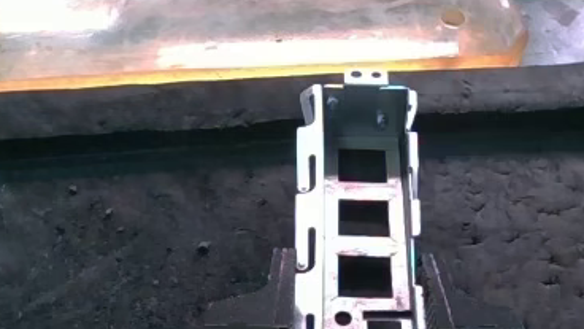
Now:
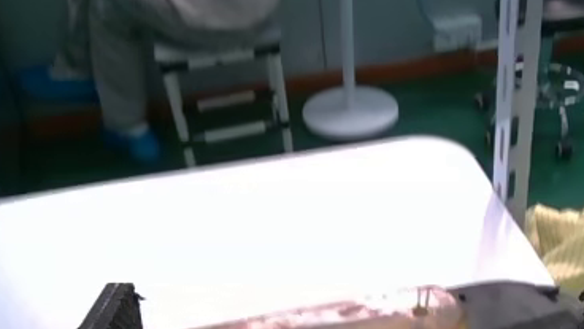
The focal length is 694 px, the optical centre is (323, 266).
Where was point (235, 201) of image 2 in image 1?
out of view
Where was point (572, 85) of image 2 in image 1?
out of view
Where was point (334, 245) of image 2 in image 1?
out of view
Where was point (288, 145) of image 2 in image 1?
out of view
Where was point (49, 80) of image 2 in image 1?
out of view
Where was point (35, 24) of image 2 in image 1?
out of view
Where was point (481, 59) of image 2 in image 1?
out of view
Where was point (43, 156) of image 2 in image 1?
out of view
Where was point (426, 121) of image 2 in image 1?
out of view
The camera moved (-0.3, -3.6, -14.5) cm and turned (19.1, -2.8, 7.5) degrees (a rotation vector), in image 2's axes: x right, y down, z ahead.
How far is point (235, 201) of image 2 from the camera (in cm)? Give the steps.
Match in image 1: out of view, so can't triangulate
Depth ≈ 56.3 cm
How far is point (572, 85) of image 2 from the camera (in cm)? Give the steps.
Match in image 1: out of view, so can't triangulate
Depth ≈ 224.1 cm
